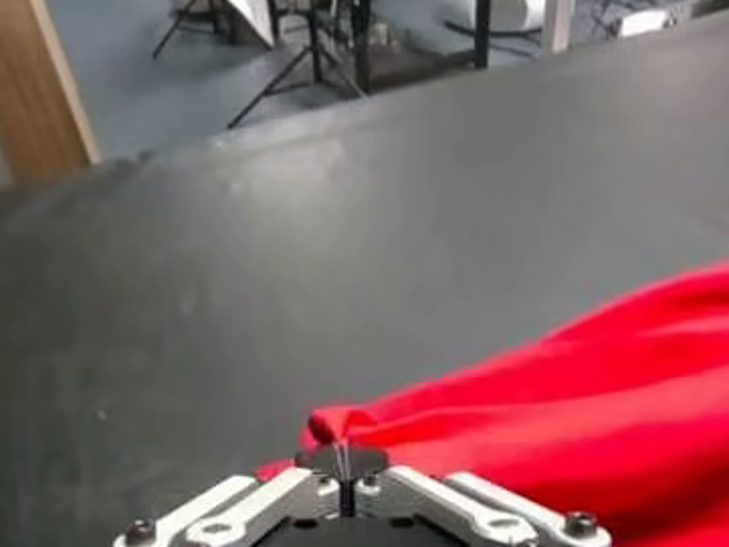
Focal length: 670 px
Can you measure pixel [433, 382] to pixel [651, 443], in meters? ~0.114 meters
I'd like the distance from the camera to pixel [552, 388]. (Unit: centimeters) ~31.3 centimeters
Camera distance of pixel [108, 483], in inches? ~12.1 inches
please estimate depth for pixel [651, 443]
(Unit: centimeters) ~26.8 centimeters
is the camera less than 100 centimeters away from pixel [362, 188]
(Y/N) Y
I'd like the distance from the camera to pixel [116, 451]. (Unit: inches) ~12.8 inches
